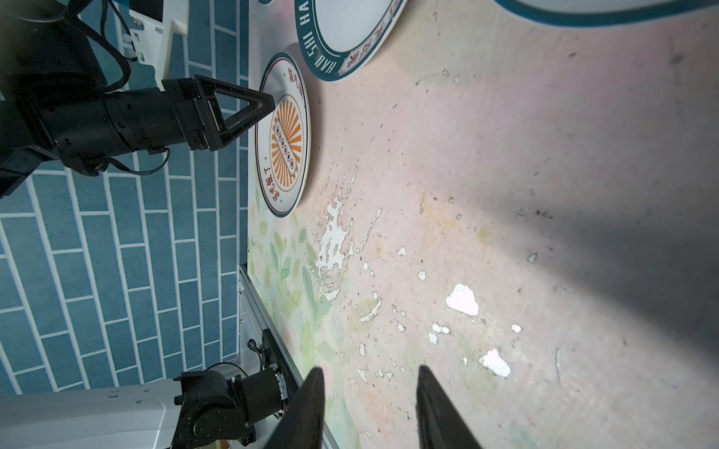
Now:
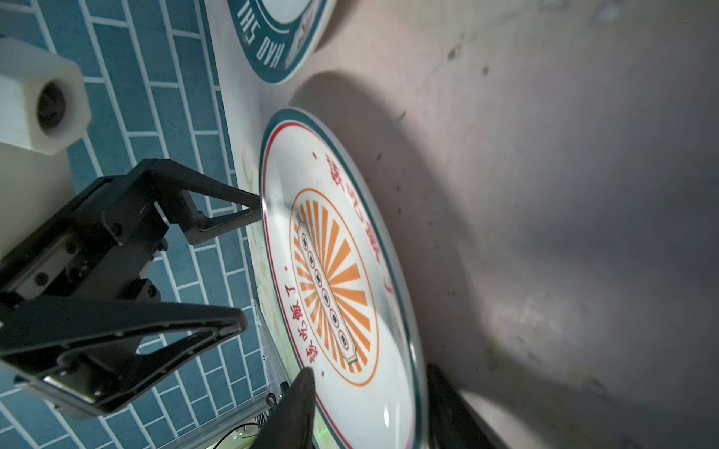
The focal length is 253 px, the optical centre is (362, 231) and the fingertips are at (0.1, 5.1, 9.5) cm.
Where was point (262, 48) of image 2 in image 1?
[319, 60]
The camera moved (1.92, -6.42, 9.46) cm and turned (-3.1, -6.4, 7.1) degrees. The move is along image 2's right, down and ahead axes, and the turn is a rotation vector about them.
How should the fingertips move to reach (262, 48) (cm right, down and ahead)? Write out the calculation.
Match in image 1: (319, 60)
Lens distortion: small
With the camera's turn undone = (319, 60) rotated by (3.1, 6.4, -7.1) degrees = (325, 48)
Parallax in x = 325 - 262 = 63 px
Pixels from centre = 325 - 362 = -37 px
Depth = (focal length * move right - pixels from centre * move ahead) / parallax = (253 * 1.92 - (-37) * 9.46) / 63 = (485.76 - (-350.02)) / 63 = 835.78 / 63 = 13.3 cm
Right of the camera ≈ -5.3 cm
Down from the camera ≈ -9.0 cm
Offset = (right, down, depth) - fingertips = (-5.3, -9.0, 13.3) - (0.1, 5.1, 9.5) = (-5.4, -14.1, 3.8) cm
Between the fingers? no
